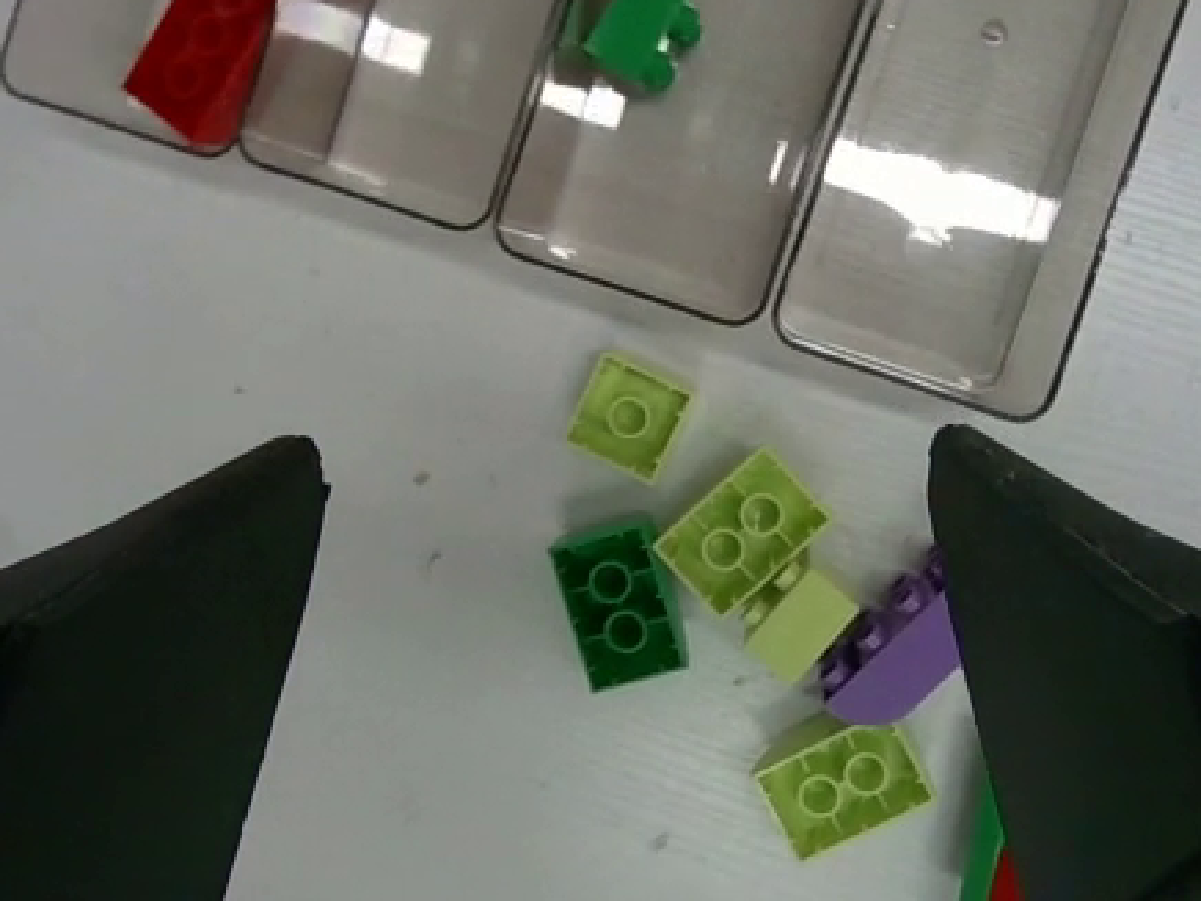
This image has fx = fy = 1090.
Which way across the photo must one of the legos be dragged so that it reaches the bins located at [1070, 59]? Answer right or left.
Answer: Right.
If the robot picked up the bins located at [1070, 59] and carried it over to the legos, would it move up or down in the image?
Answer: Down.
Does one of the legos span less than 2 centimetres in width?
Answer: No.
